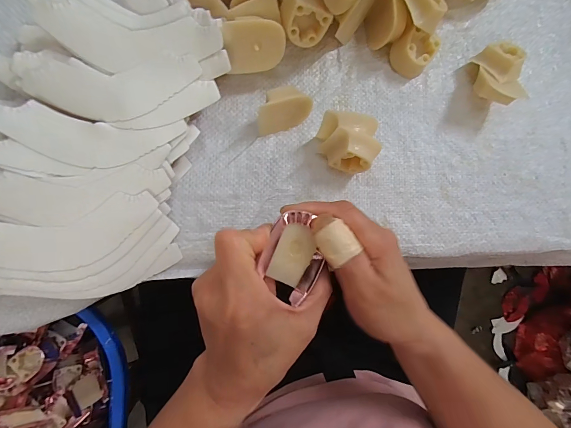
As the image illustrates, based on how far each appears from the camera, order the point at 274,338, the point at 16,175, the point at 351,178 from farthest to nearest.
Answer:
the point at 351,178 → the point at 16,175 → the point at 274,338

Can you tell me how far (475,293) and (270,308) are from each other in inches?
43.92

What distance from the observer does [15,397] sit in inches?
13.18

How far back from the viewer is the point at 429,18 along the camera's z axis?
24.7 centimetres

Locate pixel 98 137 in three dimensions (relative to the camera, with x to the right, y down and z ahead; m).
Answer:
(-0.130, -0.053, 0.214)

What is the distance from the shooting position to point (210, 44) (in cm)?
21.4

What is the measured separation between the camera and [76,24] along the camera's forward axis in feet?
0.676

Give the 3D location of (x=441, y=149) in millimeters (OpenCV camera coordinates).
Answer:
(144, -60, 284)

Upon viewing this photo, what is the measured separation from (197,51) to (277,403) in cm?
30.3

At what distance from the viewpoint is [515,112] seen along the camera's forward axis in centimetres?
29.4

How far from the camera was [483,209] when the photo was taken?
0.282 metres

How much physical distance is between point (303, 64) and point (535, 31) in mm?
240

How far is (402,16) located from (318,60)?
0.251ft

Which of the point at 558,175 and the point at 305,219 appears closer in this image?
the point at 305,219

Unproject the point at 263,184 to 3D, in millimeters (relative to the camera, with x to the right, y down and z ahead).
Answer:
(-18, -25, 258)

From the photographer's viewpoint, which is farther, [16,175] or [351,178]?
[351,178]

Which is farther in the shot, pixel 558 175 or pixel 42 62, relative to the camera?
pixel 558 175

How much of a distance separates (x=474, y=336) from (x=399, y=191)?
40.34 inches

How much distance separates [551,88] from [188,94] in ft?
1.127

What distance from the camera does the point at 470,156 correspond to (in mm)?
286

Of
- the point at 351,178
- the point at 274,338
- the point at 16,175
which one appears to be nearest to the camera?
the point at 274,338

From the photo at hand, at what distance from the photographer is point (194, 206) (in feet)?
0.816

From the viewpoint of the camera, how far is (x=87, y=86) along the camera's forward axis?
0.211 meters
